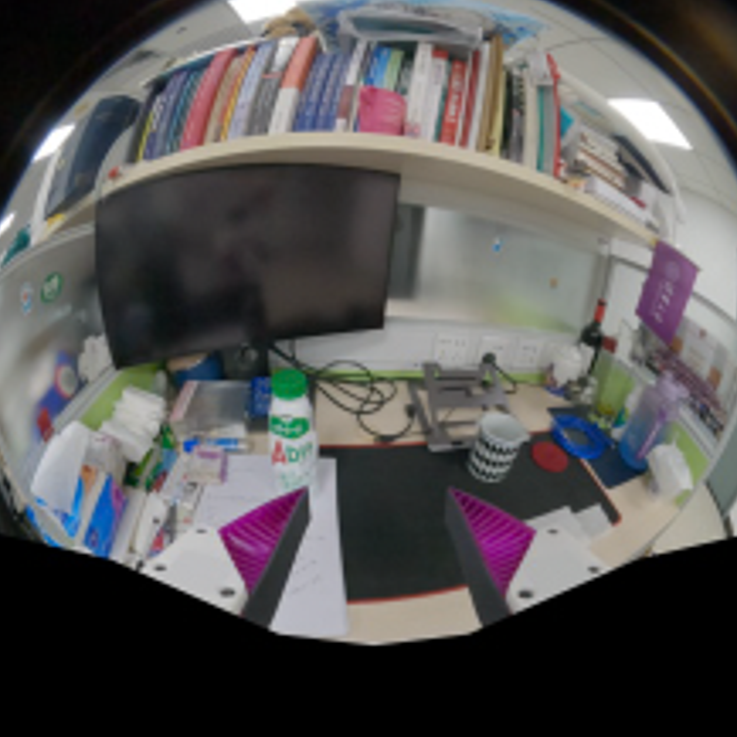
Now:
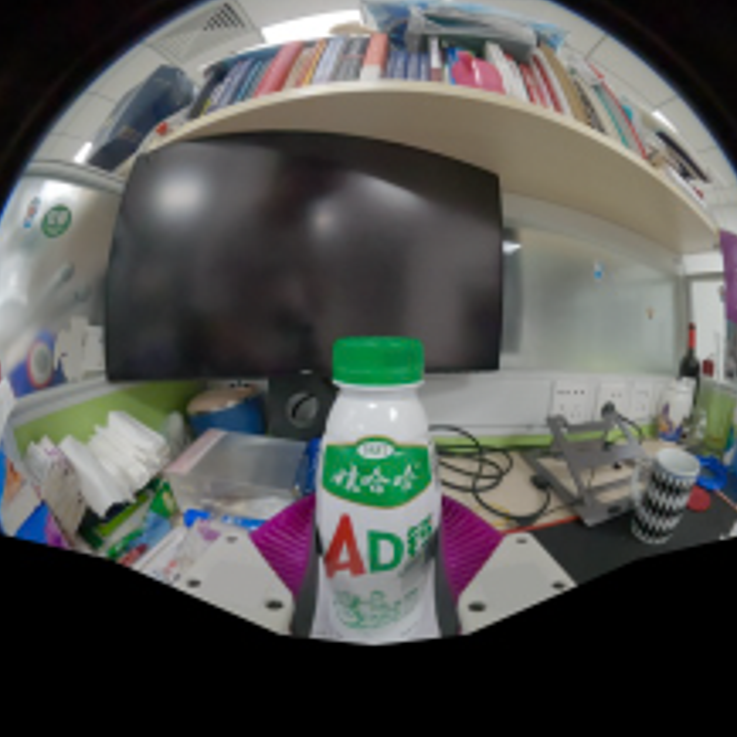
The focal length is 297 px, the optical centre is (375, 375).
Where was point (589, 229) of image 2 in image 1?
[496, 209]
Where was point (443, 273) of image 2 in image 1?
[338, 267]
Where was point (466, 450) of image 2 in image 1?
[361, 379]
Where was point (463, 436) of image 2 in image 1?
[360, 369]
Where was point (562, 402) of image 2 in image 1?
[443, 348]
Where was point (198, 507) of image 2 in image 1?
[190, 437]
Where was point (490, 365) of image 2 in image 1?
[377, 325]
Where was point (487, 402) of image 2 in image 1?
[380, 345]
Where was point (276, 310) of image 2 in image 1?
[222, 308]
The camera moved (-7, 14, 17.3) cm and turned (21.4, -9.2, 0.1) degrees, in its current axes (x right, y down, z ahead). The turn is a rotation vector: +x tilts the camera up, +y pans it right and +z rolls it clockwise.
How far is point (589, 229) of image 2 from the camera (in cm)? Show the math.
In image 1: (496, 209)
Lens distortion: too large to triangulate
Depth: about 41.8 cm
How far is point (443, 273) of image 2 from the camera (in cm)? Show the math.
In image 1: (338, 267)
Lens distortion: small
Corrected for the turn = (338, 267) rotated by (-21.4, 9.2, -0.1) degrees = (387, 383)
Parallax in y = 383 - 273 = 110 px
Pixels from centre = 383 - 375 = 8 px
Depth = (focal length * move down - pixels from centre * move ahead) / parallax = (297 * 14 - 8 * 17.3) / 110 = (4158 - 138.4) / 110 = 4019.6 / 110 = 36.5 cm
